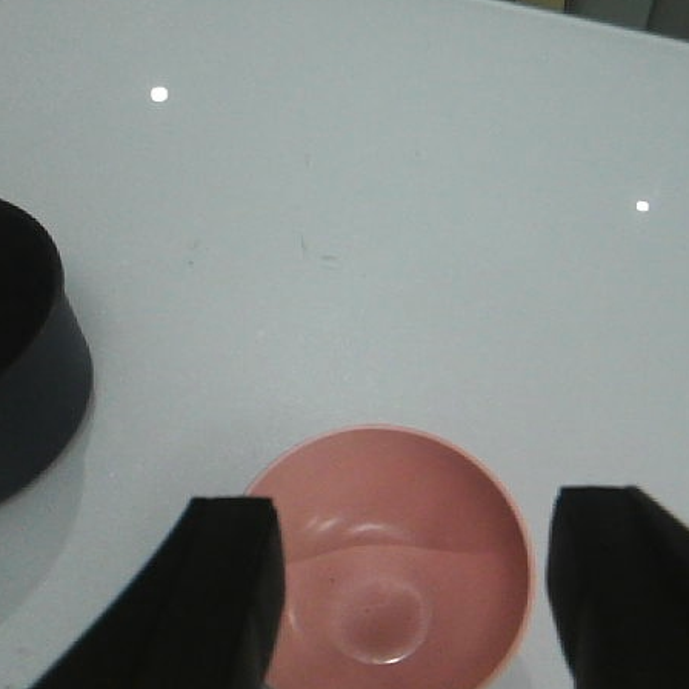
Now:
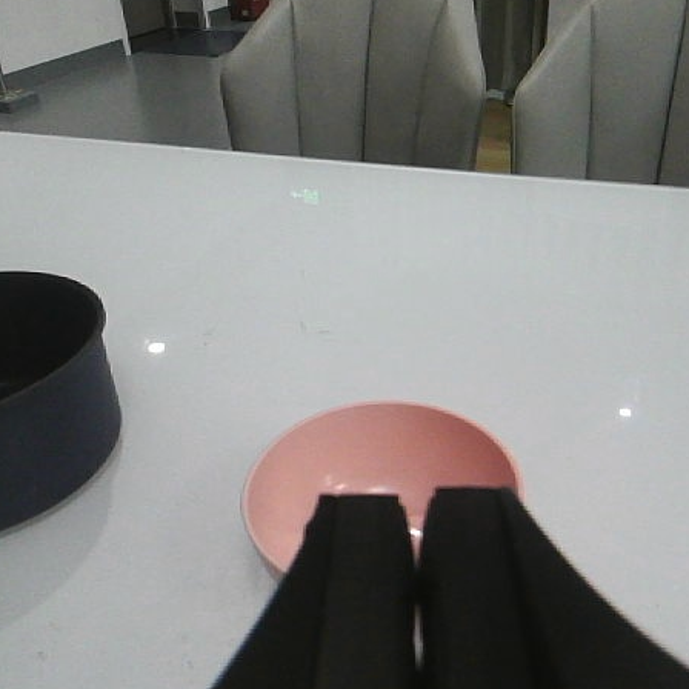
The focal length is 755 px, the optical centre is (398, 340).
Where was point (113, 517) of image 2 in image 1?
[84, 508]
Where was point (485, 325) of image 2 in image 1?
[511, 257]
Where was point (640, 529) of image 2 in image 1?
hidden
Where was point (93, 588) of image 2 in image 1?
[64, 603]
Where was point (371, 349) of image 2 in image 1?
[378, 285]
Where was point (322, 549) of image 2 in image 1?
on the gripper
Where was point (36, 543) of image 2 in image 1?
[1, 537]
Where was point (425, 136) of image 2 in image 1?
out of view
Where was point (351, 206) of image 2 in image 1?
[366, 53]
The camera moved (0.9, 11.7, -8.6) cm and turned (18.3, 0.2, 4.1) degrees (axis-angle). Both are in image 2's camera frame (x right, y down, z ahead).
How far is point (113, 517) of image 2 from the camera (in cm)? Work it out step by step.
Same point in image 1: (84, 508)
Lens distortion: small
Corrected for the turn = (84, 508) rotated by (-18.3, -0.2, -4.1) degrees = (60, 818)
Shift in y = 818 - 517 = 301 px
Pixels from centre = 818 - 340 = 478 px
Depth = (focal length · move down - pixels from centre · move ahead) / shift = (755 · 11.7 - 478 · (-8.6)) / 301 = (8833.5 - (-4110.8)) / 301 = 12944.3 / 301 = 43.0 cm
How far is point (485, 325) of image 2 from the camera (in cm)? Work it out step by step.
Same point in image 1: (511, 257)
Lens distortion: small
Corrected for the turn = (511, 257) rotated by (-18.3, -0.2, -4.1) degrees = (512, 493)
Shift in y = 493 - 325 = 168 px
Pixels from centre = 493 - 340 = 153 px
Depth = (focal length · move down - pixels from centre · move ahead) / shift = (755 · 11.7 - 153 · (-8.6)) / 168 = (8833.5 - (-1315.8)) / 168 = 10149.3 / 168 = 60.4 cm
